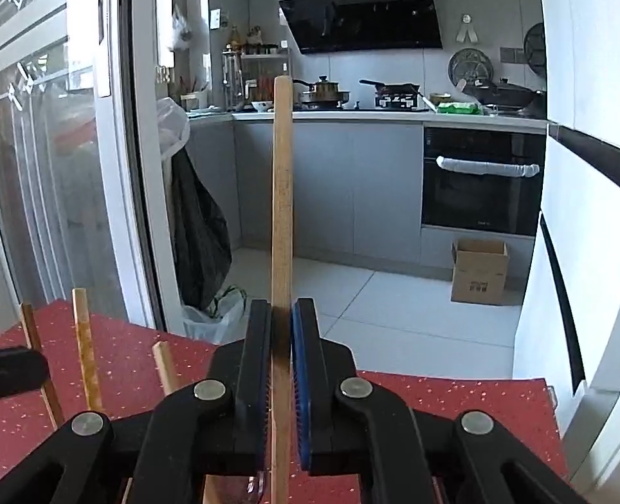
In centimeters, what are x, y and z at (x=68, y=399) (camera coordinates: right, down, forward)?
(-27.9, 18.3, 38.2)

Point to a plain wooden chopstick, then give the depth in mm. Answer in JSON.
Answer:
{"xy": [281, 192], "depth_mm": 132}

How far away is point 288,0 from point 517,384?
2311mm

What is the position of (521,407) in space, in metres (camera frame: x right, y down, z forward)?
(0.235, 0.174, 0.368)

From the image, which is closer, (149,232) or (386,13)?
(149,232)

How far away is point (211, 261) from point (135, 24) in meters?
0.61

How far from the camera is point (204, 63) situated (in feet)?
7.21

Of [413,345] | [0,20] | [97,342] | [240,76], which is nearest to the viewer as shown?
[97,342]

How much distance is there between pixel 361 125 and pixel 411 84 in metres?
0.58

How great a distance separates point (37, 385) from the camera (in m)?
0.14

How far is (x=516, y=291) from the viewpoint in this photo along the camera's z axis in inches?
67.54

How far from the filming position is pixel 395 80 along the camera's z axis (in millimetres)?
2113

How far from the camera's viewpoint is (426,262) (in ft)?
6.22

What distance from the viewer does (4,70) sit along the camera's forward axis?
0.60 m

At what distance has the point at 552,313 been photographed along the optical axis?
73.4 cm

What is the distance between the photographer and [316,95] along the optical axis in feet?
6.75

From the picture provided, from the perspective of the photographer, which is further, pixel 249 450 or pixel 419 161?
pixel 419 161

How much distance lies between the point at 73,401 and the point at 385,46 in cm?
224.7
